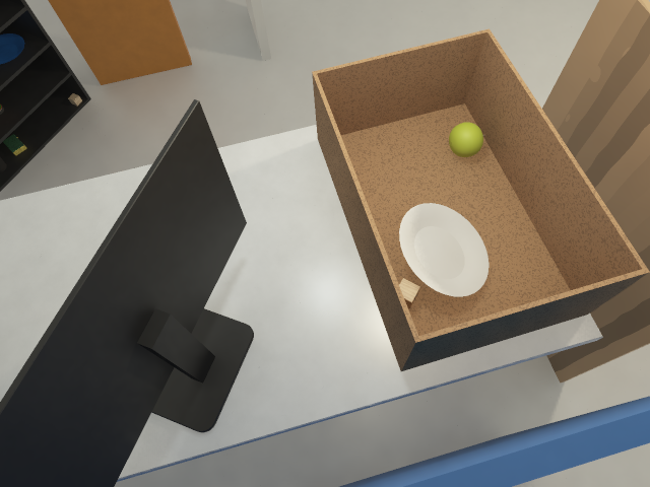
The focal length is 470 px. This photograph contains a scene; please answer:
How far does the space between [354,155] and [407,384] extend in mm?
551

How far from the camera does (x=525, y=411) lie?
5.635 ft

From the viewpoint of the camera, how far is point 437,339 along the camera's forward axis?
0.747 metres

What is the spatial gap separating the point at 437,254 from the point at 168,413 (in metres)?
0.619

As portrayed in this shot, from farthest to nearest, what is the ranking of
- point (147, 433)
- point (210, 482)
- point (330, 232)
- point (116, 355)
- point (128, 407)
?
point (210, 482), point (330, 232), point (147, 433), point (128, 407), point (116, 355)

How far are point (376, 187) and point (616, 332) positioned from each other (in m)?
0.855

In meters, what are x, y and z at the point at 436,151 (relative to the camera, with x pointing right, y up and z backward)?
(0.271, 0.224, -1.149)

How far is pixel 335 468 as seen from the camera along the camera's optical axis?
5.444 feet

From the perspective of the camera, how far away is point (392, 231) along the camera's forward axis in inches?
41.54

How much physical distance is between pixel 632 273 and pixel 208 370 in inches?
30.26

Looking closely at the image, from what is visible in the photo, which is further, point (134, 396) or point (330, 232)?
point (330, 232)

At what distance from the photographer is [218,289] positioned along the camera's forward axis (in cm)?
101.3

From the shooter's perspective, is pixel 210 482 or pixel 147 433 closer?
pixel 147 433

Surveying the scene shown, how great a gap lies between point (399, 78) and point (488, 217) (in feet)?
1.221

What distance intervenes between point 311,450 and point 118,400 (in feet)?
3.801

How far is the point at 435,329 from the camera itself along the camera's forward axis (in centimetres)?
95.2

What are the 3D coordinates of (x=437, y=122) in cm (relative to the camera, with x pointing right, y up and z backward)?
(28.3, 30.6, -118.9)

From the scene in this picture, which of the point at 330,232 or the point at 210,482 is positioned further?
the point at 210,482

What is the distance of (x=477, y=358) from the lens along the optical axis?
925 millimetres

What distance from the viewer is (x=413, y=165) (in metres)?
1.133

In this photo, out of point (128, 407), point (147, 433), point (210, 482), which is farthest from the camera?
point (210, 482)

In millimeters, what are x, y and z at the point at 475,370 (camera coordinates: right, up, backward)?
(293, -247, -915)

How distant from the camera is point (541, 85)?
7.909 ft
